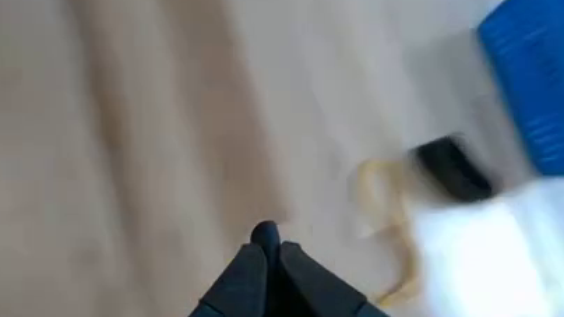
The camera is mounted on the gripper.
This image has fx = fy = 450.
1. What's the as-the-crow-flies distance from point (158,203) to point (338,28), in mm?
162 mm
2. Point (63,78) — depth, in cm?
19.3 cm
